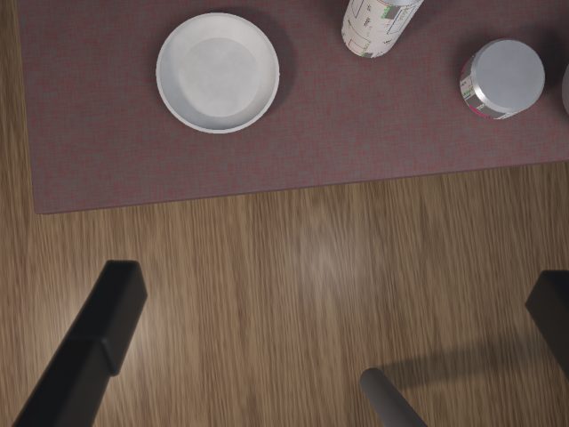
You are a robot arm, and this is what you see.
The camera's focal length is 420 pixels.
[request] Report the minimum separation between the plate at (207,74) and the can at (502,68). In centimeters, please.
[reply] ~21.3 centimeters
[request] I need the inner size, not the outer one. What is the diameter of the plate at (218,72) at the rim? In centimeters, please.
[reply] ~13.0 centimeters
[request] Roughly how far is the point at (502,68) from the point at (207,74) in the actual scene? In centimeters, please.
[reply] ~33.1 centimeters
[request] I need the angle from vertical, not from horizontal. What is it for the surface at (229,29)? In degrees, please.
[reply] ~61°
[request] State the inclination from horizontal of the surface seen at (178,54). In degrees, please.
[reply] ~26°
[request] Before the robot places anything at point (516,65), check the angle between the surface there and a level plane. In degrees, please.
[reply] ~0°
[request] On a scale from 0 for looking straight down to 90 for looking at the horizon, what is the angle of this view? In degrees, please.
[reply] ~4°
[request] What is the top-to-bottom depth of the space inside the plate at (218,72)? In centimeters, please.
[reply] ~1.4 centimeters
